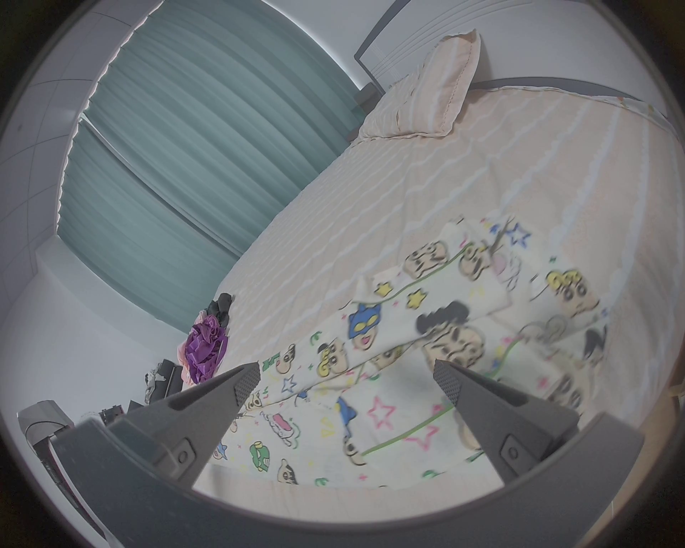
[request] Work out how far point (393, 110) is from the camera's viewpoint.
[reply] Around 0.501 m.
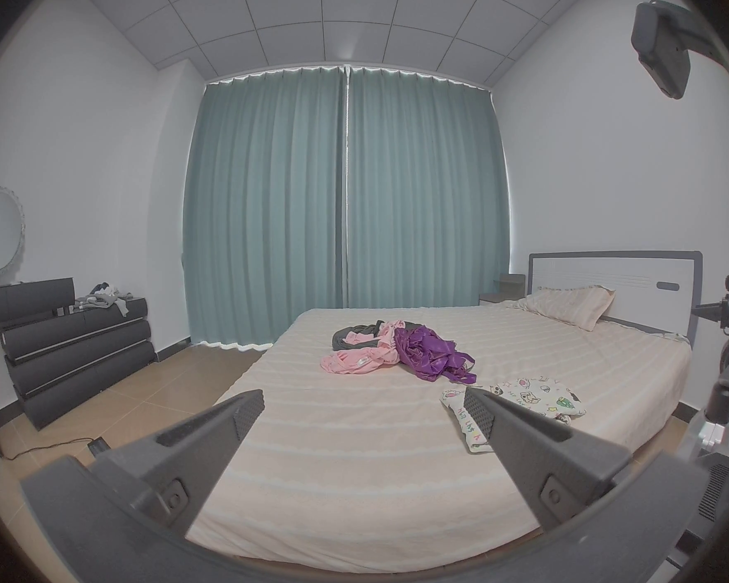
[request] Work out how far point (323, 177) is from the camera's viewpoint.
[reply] Around 1.718 m.
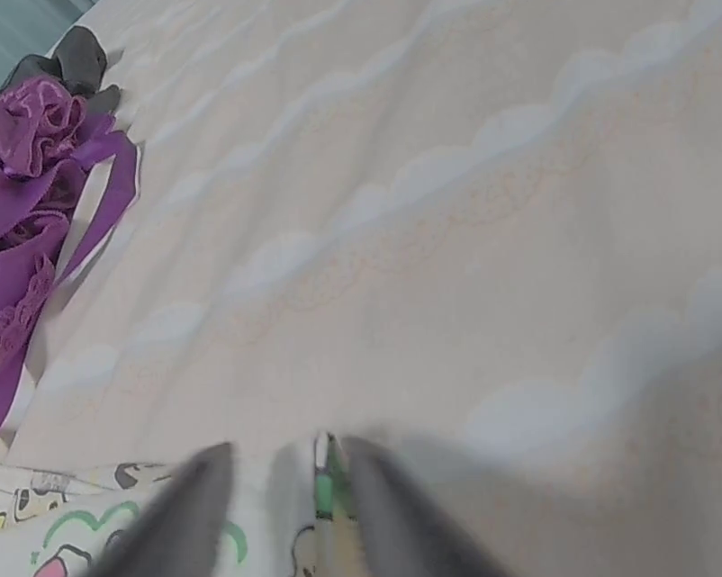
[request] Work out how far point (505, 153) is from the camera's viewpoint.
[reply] Around 0.133 m.
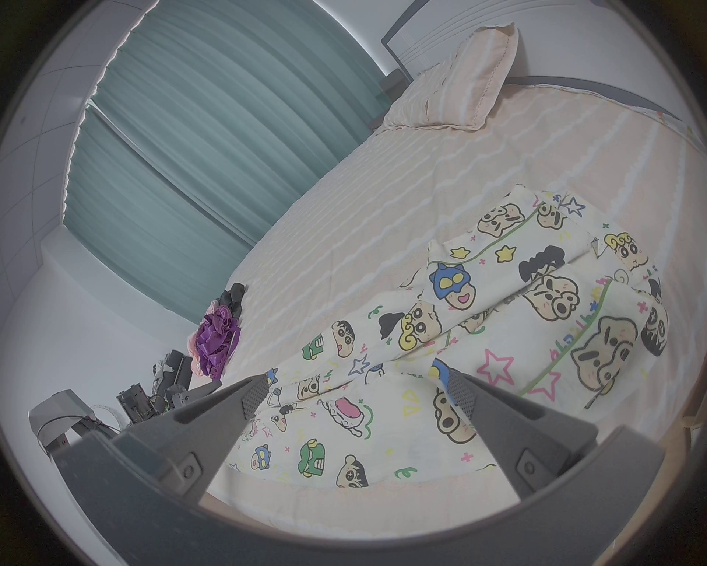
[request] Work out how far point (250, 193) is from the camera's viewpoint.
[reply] Around 1.334 m.
